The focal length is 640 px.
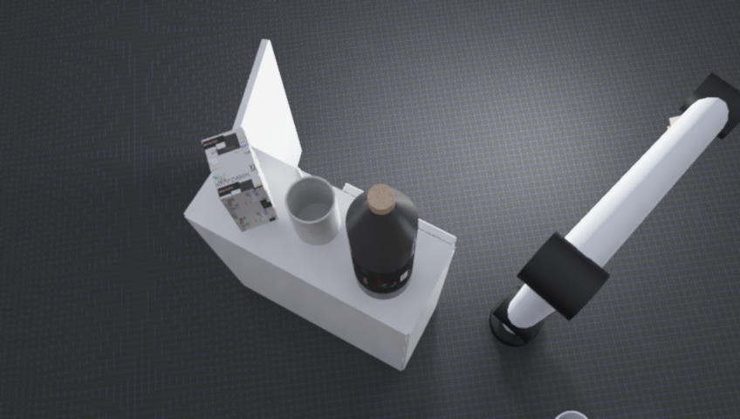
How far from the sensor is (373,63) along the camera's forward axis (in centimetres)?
164.9

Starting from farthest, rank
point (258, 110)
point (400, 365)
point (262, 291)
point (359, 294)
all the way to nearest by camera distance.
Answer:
1. point (262, 291)
2. point (400, 365)
3. point (258, 110)
4. point (359, 294)

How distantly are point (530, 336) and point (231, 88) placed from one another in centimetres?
94.4

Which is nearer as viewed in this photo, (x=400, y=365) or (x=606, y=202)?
(x=606, y=202)

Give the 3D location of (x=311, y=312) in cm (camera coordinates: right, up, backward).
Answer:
(-11.8, -20.7, -128.3)

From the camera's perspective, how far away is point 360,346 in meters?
1.348

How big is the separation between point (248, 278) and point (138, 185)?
1.429ft

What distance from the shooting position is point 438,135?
61.87 inches

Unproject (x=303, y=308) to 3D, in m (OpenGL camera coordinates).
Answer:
(-0.134, -0.198, -1.285)

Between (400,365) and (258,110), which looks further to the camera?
(400,365)

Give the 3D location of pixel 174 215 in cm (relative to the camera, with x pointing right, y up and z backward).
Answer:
(-46.1, -1.3, -151.6)

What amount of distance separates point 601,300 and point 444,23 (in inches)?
31.72

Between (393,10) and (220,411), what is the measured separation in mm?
1084

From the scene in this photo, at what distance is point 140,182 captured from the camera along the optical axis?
154.9cm

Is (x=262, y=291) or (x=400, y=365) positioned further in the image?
(x=262, y=291)

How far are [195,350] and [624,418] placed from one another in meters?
0.919

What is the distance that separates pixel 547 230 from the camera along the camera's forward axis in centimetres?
147.8

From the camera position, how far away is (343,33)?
1.684m

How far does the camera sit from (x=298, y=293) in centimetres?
114.0

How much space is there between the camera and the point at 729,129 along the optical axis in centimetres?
108.1

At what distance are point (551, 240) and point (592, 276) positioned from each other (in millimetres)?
68

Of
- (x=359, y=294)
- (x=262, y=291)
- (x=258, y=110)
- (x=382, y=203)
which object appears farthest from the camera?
(x=262, y=291)

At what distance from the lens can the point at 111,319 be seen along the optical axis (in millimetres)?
1433
